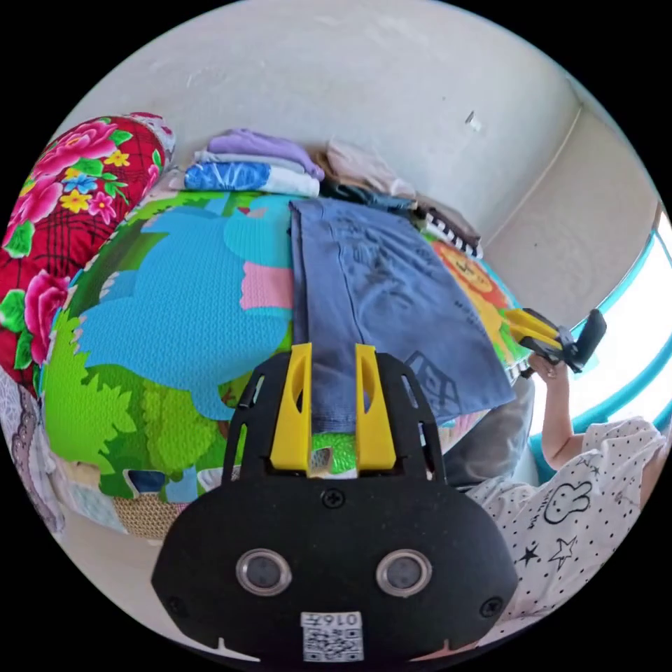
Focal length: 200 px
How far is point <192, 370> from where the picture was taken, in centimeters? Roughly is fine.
The camera is 16 cm from point <192, 370>.

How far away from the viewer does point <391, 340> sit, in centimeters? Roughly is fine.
24 cm or so.

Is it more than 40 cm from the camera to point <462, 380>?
nope

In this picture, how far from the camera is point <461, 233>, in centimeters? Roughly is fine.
Its depth is about 70 cm.

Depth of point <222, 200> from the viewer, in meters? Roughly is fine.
Somewhere near 0.35 m.

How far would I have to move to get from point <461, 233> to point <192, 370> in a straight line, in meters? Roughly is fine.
The distance is about 1.00 m.

